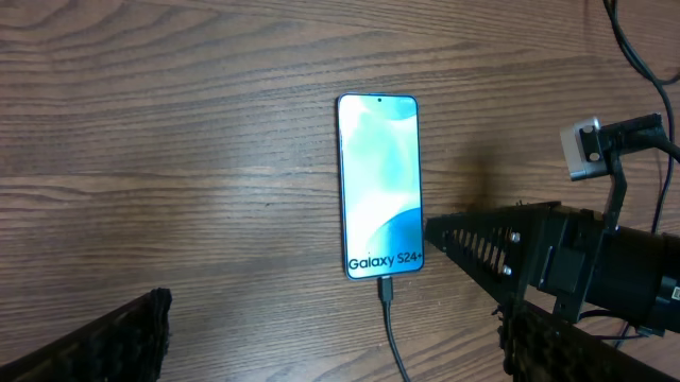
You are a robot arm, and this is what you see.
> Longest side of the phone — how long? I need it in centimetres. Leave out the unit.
15.6
